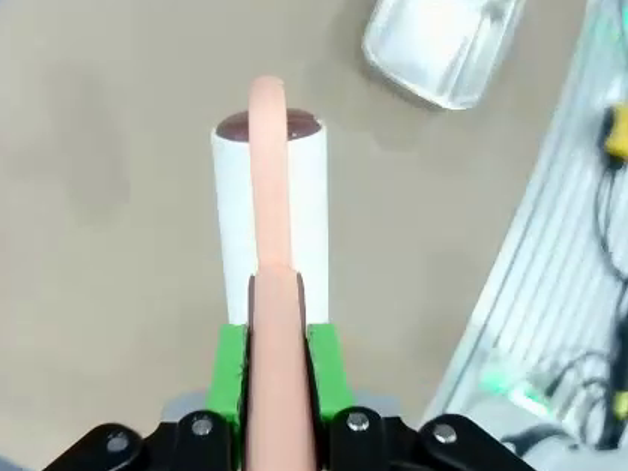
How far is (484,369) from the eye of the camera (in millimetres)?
744

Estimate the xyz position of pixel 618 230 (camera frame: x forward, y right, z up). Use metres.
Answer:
(0.787, 0.492, 0.004)

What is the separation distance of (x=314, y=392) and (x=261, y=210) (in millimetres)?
61

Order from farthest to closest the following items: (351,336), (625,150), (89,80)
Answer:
(625,150)
(351,336)
(89,80)

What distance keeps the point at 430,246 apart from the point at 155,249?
0.915ft

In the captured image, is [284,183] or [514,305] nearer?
[284,183]

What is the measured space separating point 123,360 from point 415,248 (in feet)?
1.03

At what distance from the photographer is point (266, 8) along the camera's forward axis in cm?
51.1

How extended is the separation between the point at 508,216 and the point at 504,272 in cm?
19.1

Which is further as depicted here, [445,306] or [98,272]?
[445,306]

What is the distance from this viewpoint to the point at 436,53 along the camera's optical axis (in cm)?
55.1

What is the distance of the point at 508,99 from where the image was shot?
57.3 centimetres

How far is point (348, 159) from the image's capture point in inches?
21.13

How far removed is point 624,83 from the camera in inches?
30.88

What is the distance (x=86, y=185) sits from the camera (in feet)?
1.59

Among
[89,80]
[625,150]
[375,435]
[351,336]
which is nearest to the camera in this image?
[375,435]

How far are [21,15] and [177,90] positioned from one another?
0.18 meters

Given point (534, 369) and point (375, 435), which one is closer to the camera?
point (375, 435)

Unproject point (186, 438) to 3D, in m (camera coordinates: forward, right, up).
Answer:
(0.103, -0.025, -0.041)

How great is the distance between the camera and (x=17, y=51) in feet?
1.51

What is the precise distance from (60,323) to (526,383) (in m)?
0.64

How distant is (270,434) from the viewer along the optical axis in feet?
0.37

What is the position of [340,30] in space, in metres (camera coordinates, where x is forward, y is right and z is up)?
(0.529, 0.030, 0.208)
